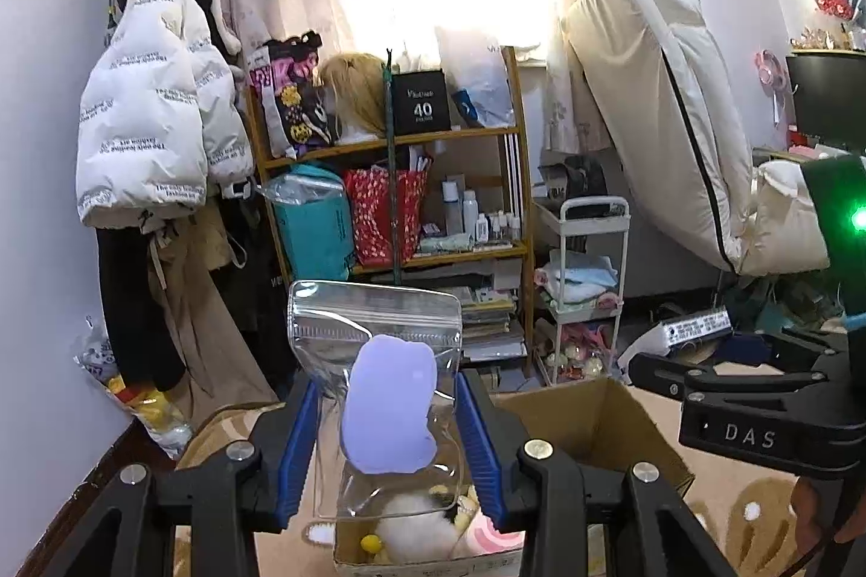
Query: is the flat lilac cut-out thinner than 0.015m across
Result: No.
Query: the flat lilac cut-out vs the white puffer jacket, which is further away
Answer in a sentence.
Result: Of the pair the flat lilac cut-out and the white puffer jacket, the one farther out is the white puffer jacket.
